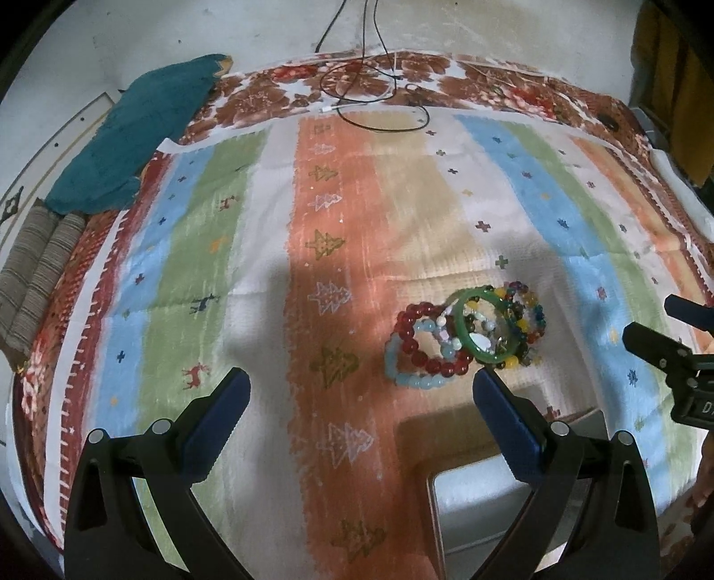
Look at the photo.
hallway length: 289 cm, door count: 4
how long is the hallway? 289 cm
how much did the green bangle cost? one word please unknown
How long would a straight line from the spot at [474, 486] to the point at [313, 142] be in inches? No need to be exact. Straight-line distance, the spot at [474, 486] to the point at [313, 142]: 20in.
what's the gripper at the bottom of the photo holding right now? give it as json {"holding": null}
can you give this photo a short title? jewelry on a colorful bedspread
